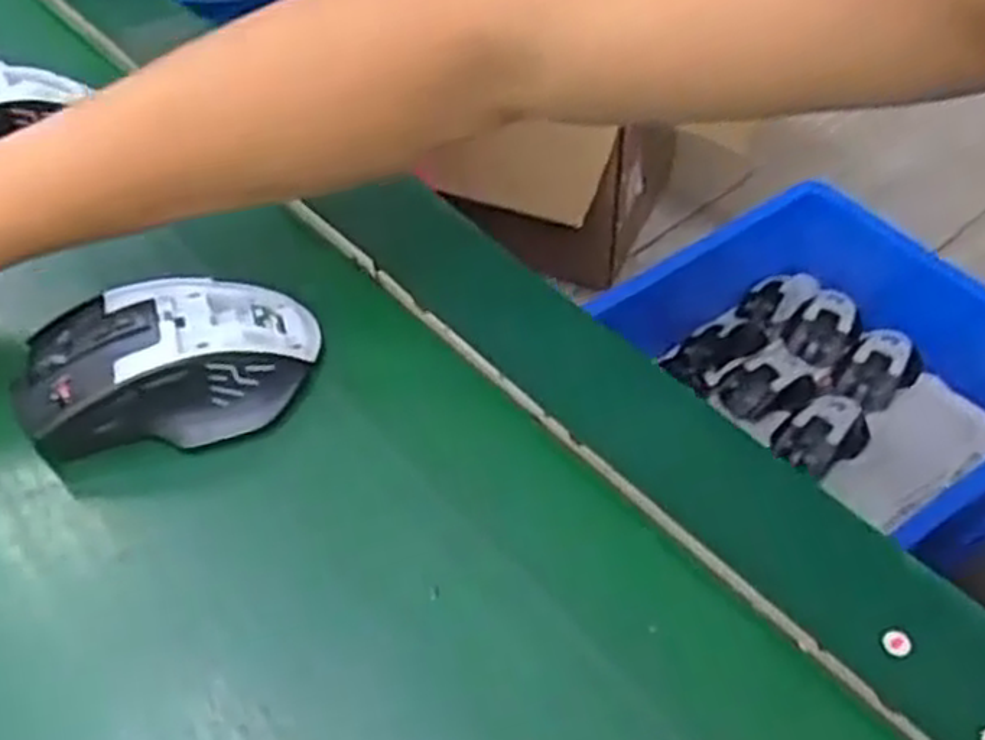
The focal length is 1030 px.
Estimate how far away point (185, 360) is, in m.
0.384
